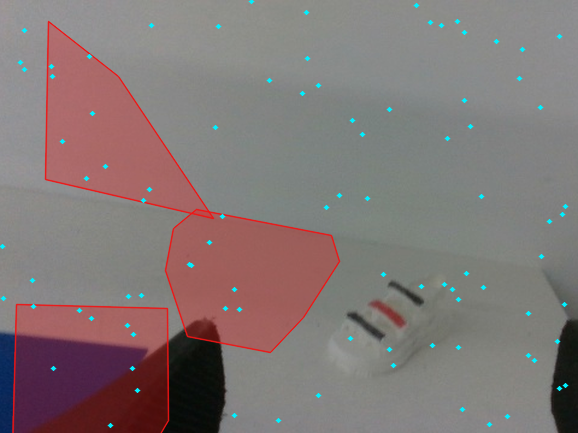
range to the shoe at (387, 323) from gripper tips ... 0.322 metres
